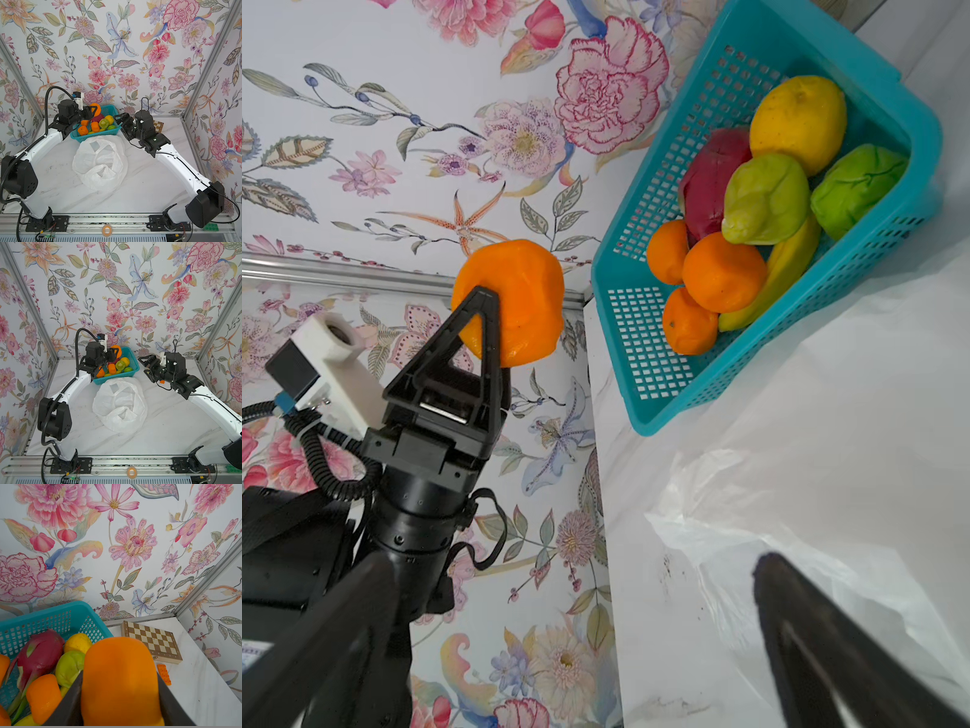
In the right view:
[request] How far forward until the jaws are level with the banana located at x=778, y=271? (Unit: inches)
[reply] approximately 12.4 in
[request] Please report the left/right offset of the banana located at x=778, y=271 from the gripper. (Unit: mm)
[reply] 205 mm right
